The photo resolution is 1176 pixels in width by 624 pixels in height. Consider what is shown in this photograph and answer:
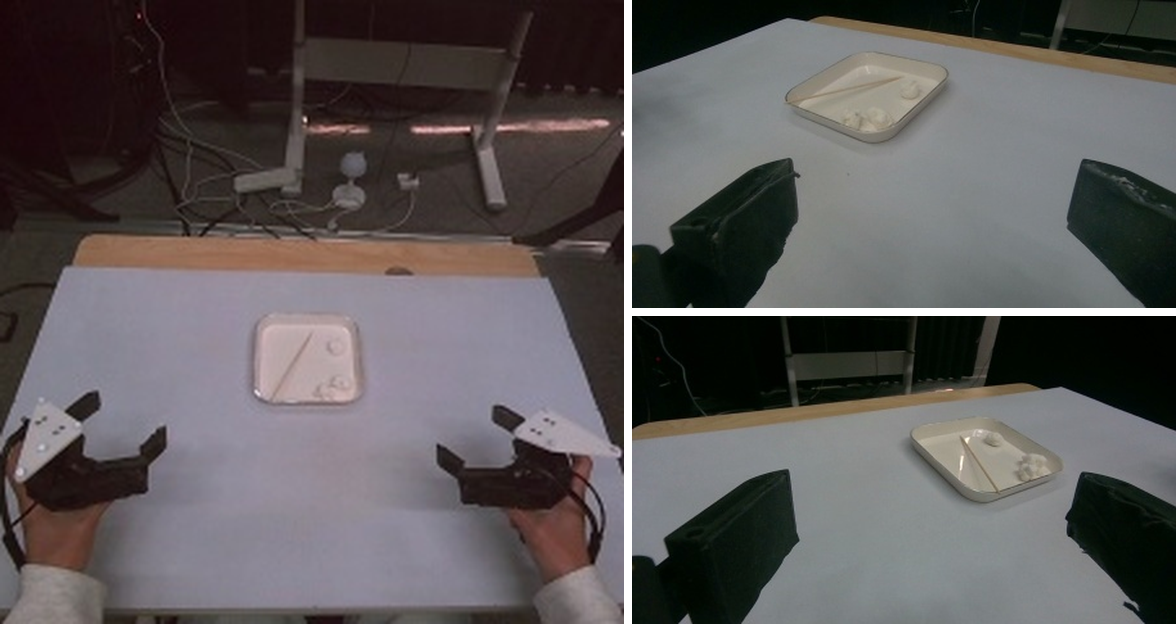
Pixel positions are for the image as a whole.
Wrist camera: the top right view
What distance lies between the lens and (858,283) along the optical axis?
17.0cm

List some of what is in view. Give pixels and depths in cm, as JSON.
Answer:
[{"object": "tray", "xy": [829, 120], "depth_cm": 27.3}]

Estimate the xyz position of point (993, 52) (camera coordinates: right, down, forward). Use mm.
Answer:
(145, -165, 451)

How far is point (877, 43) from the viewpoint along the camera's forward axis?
461 millimetres

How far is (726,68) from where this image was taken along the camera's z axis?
43.3 cm

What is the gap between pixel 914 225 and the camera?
0.20m

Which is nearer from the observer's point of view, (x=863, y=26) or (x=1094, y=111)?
(x=1094, y=111)

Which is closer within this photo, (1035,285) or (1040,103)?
(1035,285)

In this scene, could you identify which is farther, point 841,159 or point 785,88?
point 785,88

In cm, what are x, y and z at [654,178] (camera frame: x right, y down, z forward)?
(-23.1, 2.2, 25.7)

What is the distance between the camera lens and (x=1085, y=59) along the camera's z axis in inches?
16.06

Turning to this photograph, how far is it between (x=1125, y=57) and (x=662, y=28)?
6.828ft

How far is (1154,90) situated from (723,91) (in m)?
0.52

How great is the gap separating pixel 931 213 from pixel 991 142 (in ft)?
0.31

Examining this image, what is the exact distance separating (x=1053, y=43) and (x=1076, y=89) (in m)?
1.43

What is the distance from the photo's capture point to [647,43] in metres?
0.51

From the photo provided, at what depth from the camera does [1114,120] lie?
10.43 inches

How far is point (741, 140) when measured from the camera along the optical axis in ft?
0.95
